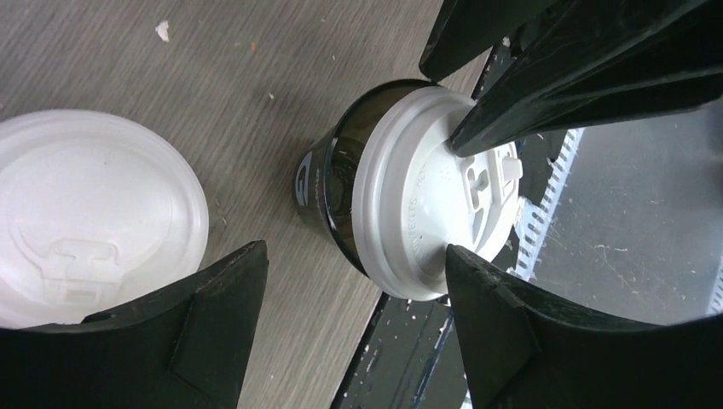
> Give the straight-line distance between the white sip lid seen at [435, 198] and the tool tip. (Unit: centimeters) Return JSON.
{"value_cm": 3.8}
